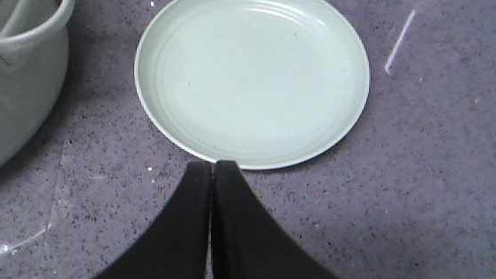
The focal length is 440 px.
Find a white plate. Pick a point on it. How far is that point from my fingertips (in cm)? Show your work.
Where the fingertips would meet: pixel (214, 195), depth ≈ 12.0 cm
White plate: pixel (253, 75), depth ≈ 39.0 cm
Ahead = object depth − fingertip depth = 39.0 − 12.0 = 27.0 cm
Right of the fingertips ≈ 3.5 cm
Down from the fingertips ≈ -3.9 cm
Total distance = √(ahead² + right² + down²) = √(27.0² + 3.5² + (-3.9)²) = 27.5 cm
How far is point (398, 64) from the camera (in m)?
0.405
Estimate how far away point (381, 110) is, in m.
0.379
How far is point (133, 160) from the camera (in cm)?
35.7
